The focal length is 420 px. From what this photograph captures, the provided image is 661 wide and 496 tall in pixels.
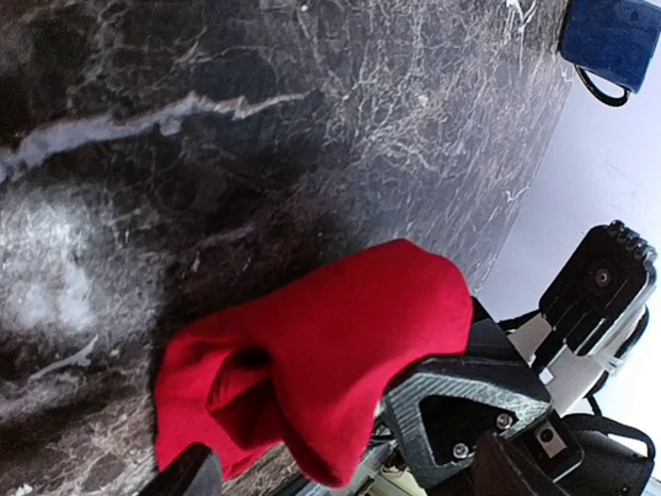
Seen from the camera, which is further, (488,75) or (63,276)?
(488,75)

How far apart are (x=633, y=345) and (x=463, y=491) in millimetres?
98

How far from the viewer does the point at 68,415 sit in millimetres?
81

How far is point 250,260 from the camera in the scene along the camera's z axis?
113mm

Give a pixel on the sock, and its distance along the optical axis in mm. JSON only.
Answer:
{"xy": [312, 361], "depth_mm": 89}

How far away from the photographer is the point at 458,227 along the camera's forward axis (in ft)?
0.97

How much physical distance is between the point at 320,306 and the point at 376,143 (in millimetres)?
66

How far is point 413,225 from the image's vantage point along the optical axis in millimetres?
208

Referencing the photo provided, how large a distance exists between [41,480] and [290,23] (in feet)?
0.42

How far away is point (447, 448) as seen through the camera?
15.4 centimetres

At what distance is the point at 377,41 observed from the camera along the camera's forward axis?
10.9 centimetres

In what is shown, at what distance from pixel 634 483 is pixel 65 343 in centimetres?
26.2

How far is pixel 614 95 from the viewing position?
0.53m

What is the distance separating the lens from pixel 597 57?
293mm

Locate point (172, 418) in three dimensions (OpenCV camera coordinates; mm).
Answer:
(-46, 49, 110)

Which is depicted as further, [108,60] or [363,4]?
[363,4]

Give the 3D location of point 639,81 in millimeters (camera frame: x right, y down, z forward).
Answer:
(267, -143, 277)

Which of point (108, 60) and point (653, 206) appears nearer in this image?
point (108, 60)
